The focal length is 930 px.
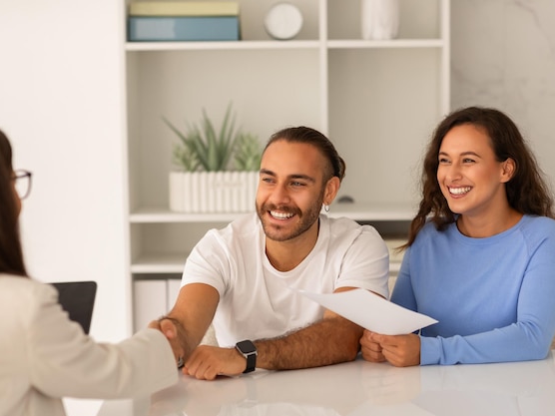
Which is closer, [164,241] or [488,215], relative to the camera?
[488,215]

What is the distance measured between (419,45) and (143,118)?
1.12 metres

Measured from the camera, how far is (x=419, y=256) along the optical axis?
230 centimetres

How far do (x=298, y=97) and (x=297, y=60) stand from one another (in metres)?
0.14

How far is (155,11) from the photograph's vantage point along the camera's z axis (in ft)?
11.0

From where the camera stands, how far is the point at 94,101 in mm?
3693

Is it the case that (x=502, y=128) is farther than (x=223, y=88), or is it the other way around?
(x=223, y=88)

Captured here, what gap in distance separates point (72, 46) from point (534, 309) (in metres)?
2.32

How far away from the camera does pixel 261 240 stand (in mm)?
2228

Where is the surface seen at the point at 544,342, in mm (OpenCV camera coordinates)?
(568, 287, 1978)

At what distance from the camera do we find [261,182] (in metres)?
2.27

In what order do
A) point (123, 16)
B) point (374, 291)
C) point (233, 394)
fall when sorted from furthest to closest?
point (123, 16) > point (374, 291) > point (233, 394)

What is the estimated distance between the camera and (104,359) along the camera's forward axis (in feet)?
4.27

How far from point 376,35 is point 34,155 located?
1.43 metres

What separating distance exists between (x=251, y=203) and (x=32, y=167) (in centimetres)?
95

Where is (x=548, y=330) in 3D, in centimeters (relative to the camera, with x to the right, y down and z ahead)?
(58, 26, 200)

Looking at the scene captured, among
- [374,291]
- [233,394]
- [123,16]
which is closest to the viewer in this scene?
[233,394]

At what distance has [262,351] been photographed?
1.89 meters

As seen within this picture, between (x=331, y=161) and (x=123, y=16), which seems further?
(x=123, y=16)

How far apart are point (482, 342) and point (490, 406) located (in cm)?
31

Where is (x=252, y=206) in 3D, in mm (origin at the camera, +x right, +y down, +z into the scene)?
(-93, -7, 3408)

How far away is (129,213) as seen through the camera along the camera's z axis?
11.0 feet

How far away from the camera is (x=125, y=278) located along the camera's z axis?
11.3 feet
